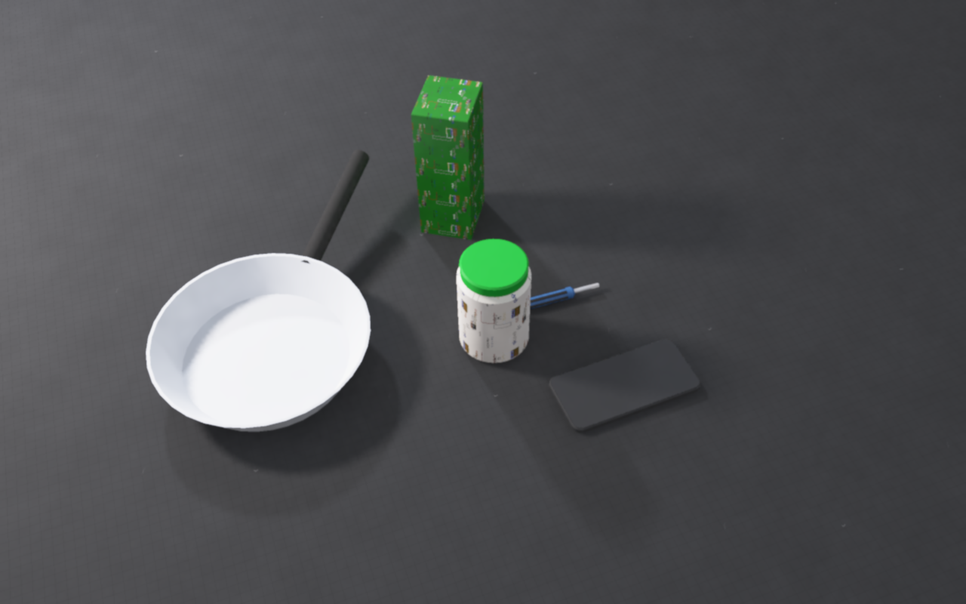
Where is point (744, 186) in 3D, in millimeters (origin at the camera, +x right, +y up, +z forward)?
(344, 151, 1213)

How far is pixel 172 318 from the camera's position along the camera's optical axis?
1033mm

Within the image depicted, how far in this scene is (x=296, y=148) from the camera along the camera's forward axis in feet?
4.174

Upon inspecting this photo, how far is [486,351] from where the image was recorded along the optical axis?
1.008 meters

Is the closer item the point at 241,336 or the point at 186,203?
the point at 241,336

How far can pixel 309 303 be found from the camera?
42.68 inches

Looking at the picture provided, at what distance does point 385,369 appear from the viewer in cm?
102.5

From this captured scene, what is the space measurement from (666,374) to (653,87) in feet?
1.730

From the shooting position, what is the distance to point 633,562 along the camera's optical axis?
87.5 centimetres

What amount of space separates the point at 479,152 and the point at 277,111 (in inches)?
14.73

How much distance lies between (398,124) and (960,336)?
0.765m

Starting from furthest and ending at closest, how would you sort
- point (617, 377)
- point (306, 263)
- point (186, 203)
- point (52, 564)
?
point (186, 203), point (306, 263), point (617, 377), point (52, 564)

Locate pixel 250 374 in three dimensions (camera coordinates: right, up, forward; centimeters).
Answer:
(-25.7, -8.0, 101.7)

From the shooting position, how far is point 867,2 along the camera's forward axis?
1494 mm

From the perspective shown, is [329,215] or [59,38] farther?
[59,38]

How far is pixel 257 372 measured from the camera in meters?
1.019

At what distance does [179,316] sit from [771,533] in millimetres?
672
